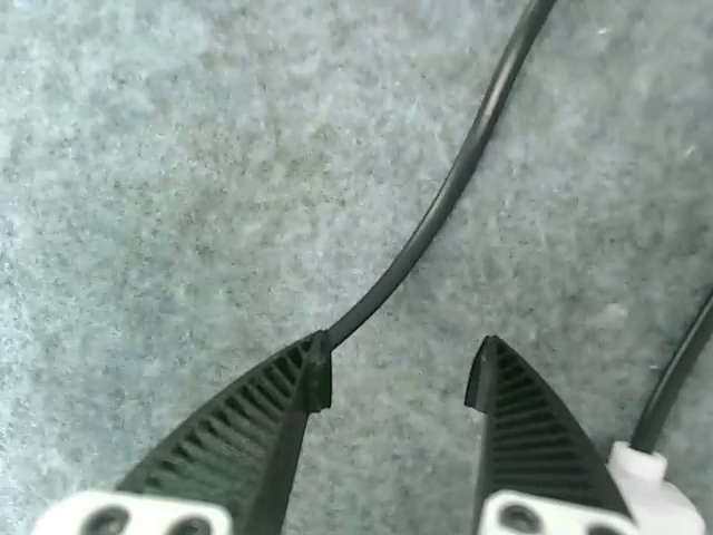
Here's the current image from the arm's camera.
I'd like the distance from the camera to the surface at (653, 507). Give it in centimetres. 12.3 centimeters
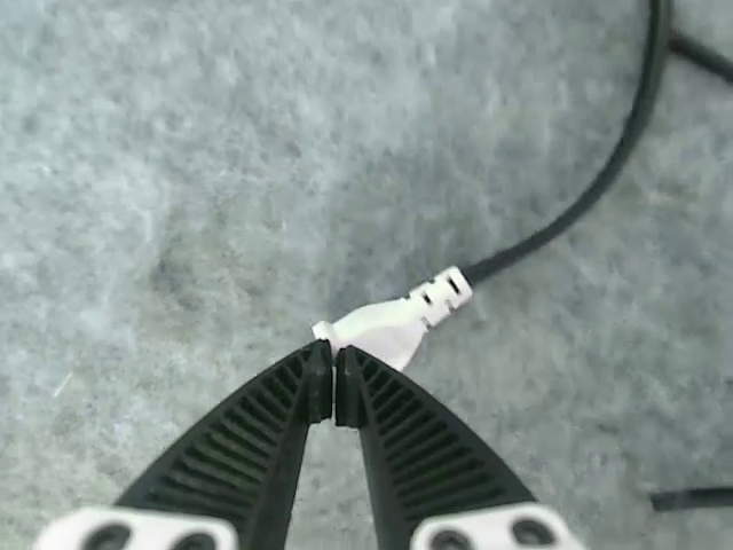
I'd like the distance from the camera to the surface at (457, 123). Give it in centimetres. 12.8 centimeters
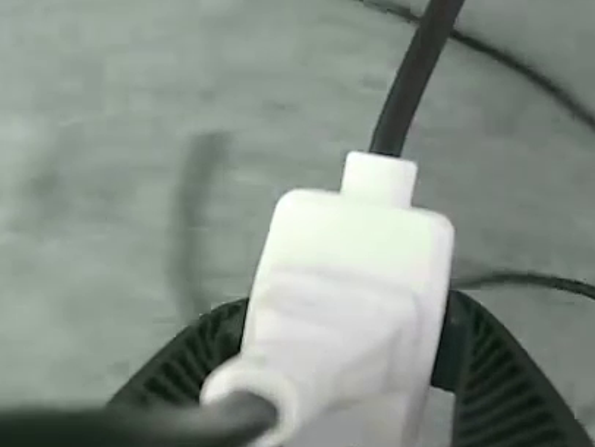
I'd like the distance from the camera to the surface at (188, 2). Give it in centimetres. 24.8 centimeters
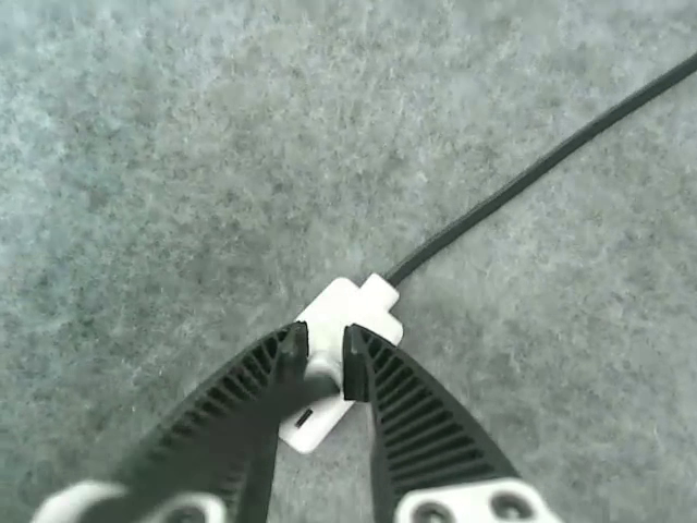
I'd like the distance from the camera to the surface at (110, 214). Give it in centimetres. 16.1 centimeters
